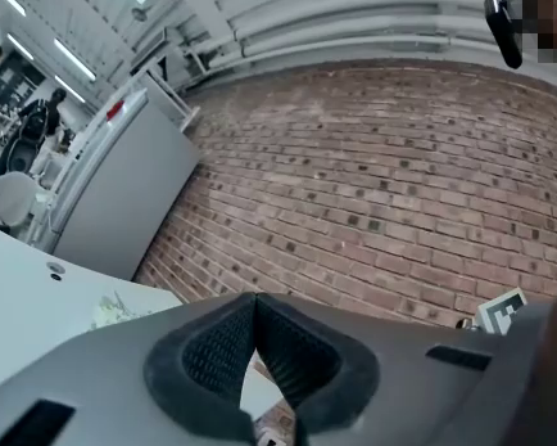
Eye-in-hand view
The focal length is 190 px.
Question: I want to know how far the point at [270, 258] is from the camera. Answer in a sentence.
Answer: Measured from the camera, the point at [270, 258] is 80.5 cm away.

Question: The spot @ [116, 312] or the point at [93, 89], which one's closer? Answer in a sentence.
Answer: Comparing the point at [93, 89] with the spot @ [116, 312], the nearer to the camera is the spot @ [116, 312].

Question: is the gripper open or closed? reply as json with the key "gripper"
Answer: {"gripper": "closed"}

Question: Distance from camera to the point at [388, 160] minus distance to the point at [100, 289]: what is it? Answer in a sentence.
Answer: Measured from the camera, the point at [388, 160] sits behind the point at [100, 289] by 34.6 cm.

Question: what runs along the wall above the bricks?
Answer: white pipes

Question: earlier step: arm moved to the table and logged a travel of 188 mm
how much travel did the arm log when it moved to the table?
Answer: 188 mm

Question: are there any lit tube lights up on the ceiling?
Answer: yes, on the left

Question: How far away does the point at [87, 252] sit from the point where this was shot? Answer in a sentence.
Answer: Measured from the camera, the point at [87, 252] is 71.5 cm away.

